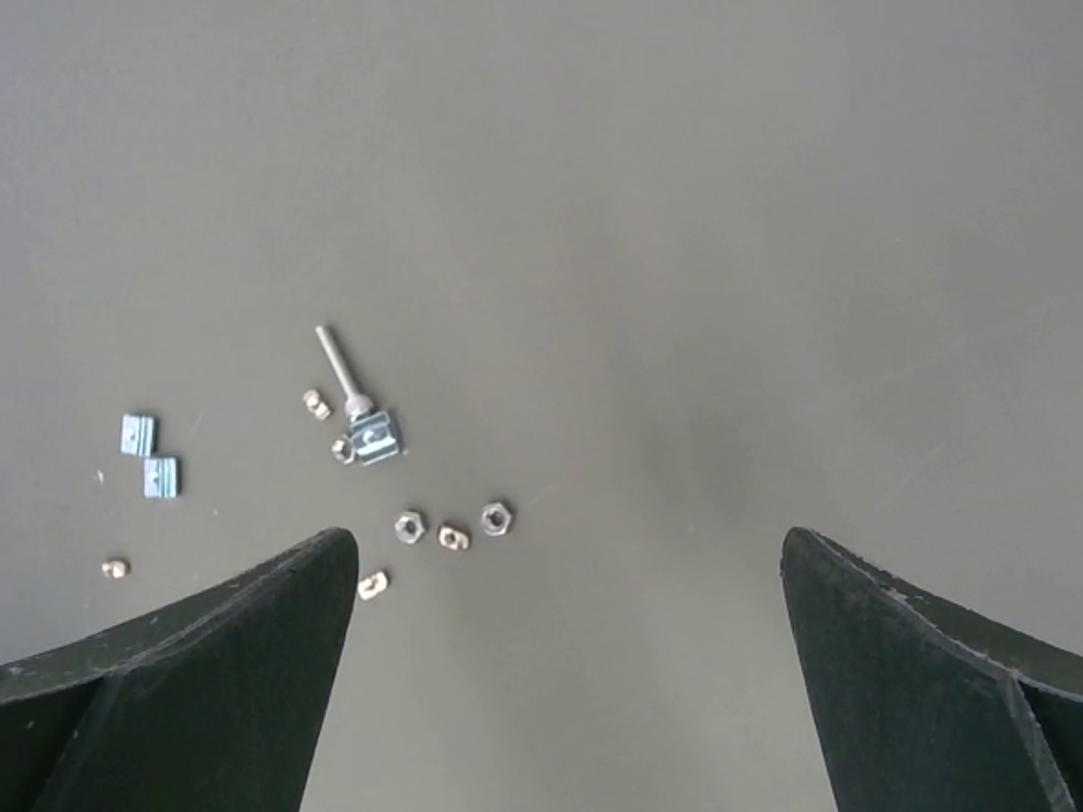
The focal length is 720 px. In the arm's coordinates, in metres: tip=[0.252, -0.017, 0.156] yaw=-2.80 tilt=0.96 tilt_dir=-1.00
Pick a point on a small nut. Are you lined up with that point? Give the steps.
Small nut: at (412, 525)
Where the gripper would land if it went straight down: (683, 513)
Offset right in the picture ~ -0.122 m
Offset up in the picture ~ -0.008 m
Picture right, in the arm's axes = (cos(yaw), sin(yaw)) = (cos(-2.80), sin(-2.80)) = (-0.942, -0.335)
Picture up, in the arm's axes = (-sin(yaw), cos(yaw)) = (0.335, -0.942)
Move = offset right * picture right + offset up * picture up = -0.122 * (-0.942, -0.335) + (-0.008) * (0.335, -0.942) = (0.112, 0.048) m
New position = tip + move = (0.252, -0.017) + (0.112, 0.048) = (0.364, 0.031) m
Length of the move = sqrt(0.112**2 + 0.048**2) = 0.122 m
Lined up (within 0.02 m)? 0.122 >= 0.02, so no
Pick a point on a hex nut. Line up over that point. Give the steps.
Hex nut: at (452, 538)
Where the gripper would land if it went straight down: (683, 513)
Offset right in the picture ~ -0.101 m
Offset up in the picture ~ -0.013 m
Picture right, in the arm's axes = (cos(yaw), sin(yaw)) = (cos(-2.80), sin(-2.80)) = (-0.942, -0.335)
Picture up, in the arm's axes = (-sin(yaw), cos(yaw)) = (0.335, -0.942)
Move = offset right * picture right + offset up * picture up = -0.101 * (-0.942, -0.335) + (-0.013) * (0.335, -0.942) = (0.091, 0.046) m
New position = tip + move = (0.252, -0.017) + (0.091, 0.046) = (0.343, 0.029) m
Length of the move = sqrt(0.091**2 + 0.046**2) = 0.102 m
Lined up already (within 0.02 m)? 0.102 >= 0.02, so no
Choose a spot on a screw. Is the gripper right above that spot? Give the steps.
Screw: at (359, 403)
Where the gripper would land if it went straight down: (683, 513)
Offset right in the picture ~ -0.145 m
Offset up in the picture ~ 0.047 m
Picture right, in the arm's axes = (cos(yaw), sin(yaw)) = (cos(-2.80), sin(-2.80)) = (-0.942, -0.335)
Picture up, in the arm's axes = (-sin(yaw), cos(yaw)) = (0.335, -0.942)
Move = offset right * picture right + offset up * picture up = -0.145 * (-0.942, -0.335) + 0.047 * (0.335, -0.942) = (0.152, 0.004) m
New position = tip + move = (0.252, -0.017) + (0.152, 0.004) = (0.404, -0.013) m
Length of the move = sqrt(0.152**2 + 0.004**2) = 0.152 m
Lined up (within 0.02 m)? 0.152 >= 0.02, so no
